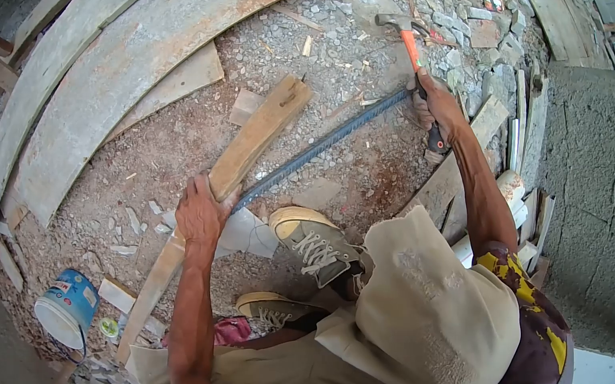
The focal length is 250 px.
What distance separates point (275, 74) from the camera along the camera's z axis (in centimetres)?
42.0

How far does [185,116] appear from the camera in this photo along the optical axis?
1.312ft

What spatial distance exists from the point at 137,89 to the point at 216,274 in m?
0.461

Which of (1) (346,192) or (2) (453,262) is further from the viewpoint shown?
(1) (346,192)

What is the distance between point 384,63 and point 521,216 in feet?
1.801

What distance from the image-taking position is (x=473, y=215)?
1.074ft

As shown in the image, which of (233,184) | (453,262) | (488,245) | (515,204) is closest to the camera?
(453,262)

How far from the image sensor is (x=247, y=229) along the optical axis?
1.681 feet

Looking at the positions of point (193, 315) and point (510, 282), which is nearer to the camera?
point (510, 282)

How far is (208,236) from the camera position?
0.391m

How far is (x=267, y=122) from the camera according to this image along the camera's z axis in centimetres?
36.0

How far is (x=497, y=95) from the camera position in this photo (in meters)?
0.448

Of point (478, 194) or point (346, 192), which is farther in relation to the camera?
point (346, 192)

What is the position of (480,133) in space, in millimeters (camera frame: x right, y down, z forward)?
(400, -138, 455)

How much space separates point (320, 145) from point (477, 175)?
280mm

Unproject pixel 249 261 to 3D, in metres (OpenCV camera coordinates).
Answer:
(-0.136, 0.164, 0.557)

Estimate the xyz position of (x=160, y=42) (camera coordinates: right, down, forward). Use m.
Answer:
(-0.236, -0.249, 0.296)

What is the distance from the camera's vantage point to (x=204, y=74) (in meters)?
0.362

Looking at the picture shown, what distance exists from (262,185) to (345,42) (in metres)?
0.335

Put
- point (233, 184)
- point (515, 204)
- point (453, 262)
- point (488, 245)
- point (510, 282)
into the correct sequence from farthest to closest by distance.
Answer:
point (515, 204)
point (233, 184)
point (488, 245)
point (510, 282)
point (453, 262)

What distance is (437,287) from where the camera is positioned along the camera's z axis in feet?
0.474

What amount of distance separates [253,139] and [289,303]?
409 mm

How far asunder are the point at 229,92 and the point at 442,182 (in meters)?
0.476
